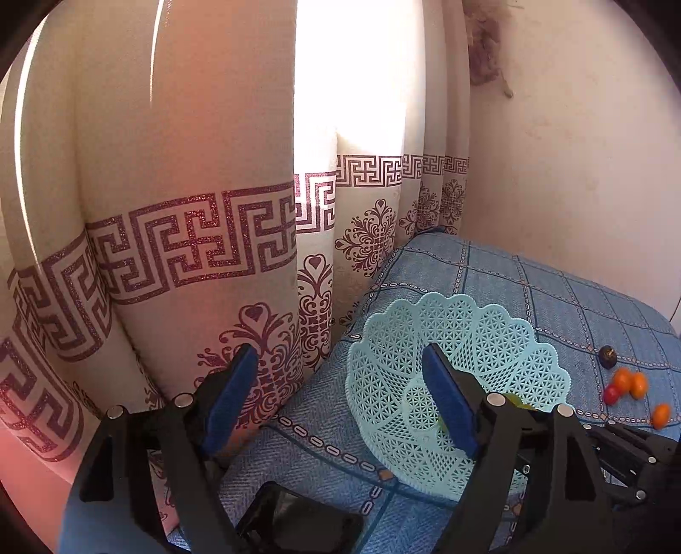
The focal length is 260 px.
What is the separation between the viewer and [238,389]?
3.54 inches

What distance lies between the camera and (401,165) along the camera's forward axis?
1.274 ft

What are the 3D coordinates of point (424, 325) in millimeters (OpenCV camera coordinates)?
(94, 49, 269)

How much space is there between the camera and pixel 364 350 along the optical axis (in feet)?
0.730

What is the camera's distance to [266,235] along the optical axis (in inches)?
5.51

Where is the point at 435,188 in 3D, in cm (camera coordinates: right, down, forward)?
(25.0, -23.2, 60.6)

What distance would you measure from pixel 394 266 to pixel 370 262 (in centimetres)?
4.3

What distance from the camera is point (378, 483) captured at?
0.500 ft

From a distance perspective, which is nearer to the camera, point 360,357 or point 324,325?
point 360,357

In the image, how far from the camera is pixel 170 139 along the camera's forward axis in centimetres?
9.3

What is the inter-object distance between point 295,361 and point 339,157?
292 millimetres

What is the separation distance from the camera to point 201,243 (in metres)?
0.127

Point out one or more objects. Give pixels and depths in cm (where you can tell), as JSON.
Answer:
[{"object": "blue checked bed", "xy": [502, 277], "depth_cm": 40.8}, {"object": "dark phone", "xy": [298, 524]}]

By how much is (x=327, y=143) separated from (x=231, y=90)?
0.106 m

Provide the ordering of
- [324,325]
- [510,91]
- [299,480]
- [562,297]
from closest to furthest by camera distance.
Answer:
[299,480]
[324,325]
[562,297]
[510,91]

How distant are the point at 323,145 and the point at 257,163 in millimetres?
87

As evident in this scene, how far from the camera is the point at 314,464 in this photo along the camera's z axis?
0.169 m

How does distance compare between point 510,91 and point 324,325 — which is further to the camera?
point 510,91
